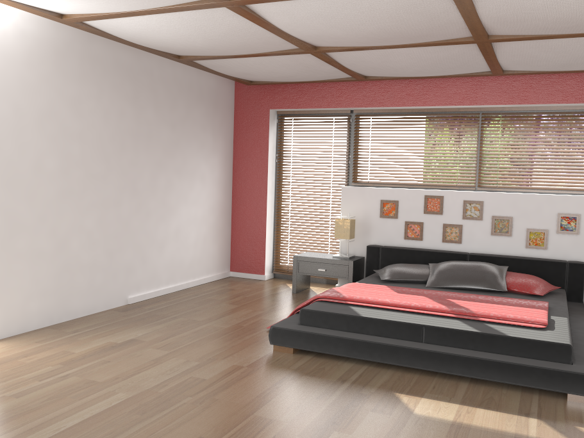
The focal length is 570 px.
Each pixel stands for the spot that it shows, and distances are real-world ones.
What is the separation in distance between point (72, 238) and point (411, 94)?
3757 millimetres

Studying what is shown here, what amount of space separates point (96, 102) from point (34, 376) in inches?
97.8

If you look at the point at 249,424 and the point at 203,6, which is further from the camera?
the point at 203,6

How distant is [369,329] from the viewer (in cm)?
401

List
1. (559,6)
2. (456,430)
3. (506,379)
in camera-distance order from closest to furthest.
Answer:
(456,430) < (559,6) < (506,379)

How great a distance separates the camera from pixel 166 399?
3.23m

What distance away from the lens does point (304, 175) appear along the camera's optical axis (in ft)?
22.8

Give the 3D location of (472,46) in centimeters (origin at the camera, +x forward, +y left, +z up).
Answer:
(453, -145, 139)

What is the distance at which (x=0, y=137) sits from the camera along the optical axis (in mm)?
4195

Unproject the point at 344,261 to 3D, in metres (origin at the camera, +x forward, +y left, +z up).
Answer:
(6.03, -0.56, -0.45)

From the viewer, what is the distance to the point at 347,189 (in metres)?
6.45

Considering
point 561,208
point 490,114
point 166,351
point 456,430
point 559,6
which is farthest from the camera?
point 490,114

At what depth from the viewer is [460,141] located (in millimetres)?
6149

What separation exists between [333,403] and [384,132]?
3.96 m

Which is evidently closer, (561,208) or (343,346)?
(343,346)

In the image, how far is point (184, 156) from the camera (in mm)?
6250

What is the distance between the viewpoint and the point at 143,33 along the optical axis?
14.4 feet

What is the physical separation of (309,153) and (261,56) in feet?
6.46

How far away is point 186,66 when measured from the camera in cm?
618

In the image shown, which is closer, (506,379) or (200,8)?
(506,379)

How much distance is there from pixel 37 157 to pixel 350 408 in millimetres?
3084

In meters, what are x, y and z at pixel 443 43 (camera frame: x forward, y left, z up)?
(4.39, -1.18, 1.37)

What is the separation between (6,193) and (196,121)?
2548 mm
